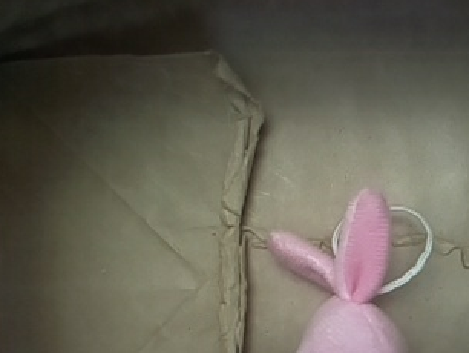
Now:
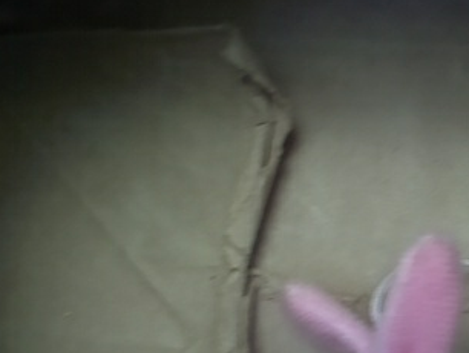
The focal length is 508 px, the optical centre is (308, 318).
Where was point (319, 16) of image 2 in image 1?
[278, 34]
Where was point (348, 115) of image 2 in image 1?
[305, 107]
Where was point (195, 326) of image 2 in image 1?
[203, 271]
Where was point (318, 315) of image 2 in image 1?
[294, 252]
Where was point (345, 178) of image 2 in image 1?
[306, 154]
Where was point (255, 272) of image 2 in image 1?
[245, 228]
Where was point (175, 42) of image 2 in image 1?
[171, 59]
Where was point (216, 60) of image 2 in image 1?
[205, 74]
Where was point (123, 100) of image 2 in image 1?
[134, 105]
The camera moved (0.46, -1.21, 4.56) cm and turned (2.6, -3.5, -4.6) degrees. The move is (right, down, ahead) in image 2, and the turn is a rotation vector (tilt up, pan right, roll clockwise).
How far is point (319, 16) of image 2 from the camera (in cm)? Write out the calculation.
In image 1: (278, 34)
Lens distortion: too large to triangulate
Estimated depth ≈ 11.7 cm
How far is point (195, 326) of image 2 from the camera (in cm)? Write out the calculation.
In image 1: (203, 271)
Lens distortion: small
Without the rotation = (203, 271) rotated by (-2.6, 3.5, 4.6) degrees = (238, 288)
Disparity in x = 238 - 195 = 43 px
Pixels from centre = 238 - 308 = -70 px
Depth = (focal length × move right - pixels from centre × move ahead) / disparity = (508 × 0.46 - (-70) × 4.56) / 43 = (233.68 - (-319.2)) / 43 = 552.88 / 43 = 12.9 cm
